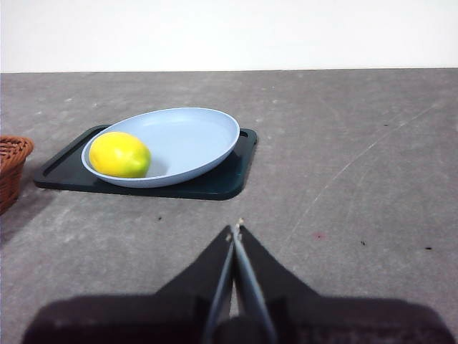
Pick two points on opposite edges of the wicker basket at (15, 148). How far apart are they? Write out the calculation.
Real span ≈ 7.1 cm
Edges: (16, 136), (16, 198)
Apparent span = 198 - 136 = 62 px
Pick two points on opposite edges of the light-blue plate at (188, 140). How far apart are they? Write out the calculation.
Real span ≈ 18.7 cm
Edges: (83, 163), (239, 132)
Apparent span = √((239 - 83)² + (163 - 132)²) = 159 px
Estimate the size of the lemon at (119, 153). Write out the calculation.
Real span ≈ 6.6 cm
Edges: (89, 149), (150, 159)
Apparent span = √((150 - 89)² + (159 - 149)²) = 62 px
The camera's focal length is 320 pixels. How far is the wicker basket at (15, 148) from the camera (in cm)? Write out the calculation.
Depth = focal length × real span / apparent span = 320 × 7.1 / 62 = 36.6 cm
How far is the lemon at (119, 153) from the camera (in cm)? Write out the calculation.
Depth = focal length × real span / apparent span = 320 × 6.6 / 62 = 34.1 cm
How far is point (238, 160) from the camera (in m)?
0.41
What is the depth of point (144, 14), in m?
0.74
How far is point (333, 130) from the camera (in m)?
0.47
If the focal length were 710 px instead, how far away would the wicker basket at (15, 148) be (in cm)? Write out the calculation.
Depth = focal length × real span / apparent span = 710 × 7.1 / 62 = 81.3 cm
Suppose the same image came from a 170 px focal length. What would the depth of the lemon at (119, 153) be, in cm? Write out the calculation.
Depth = focal length × real span / apparent span = 170 × 6.6 / 62 = 18.1 cm
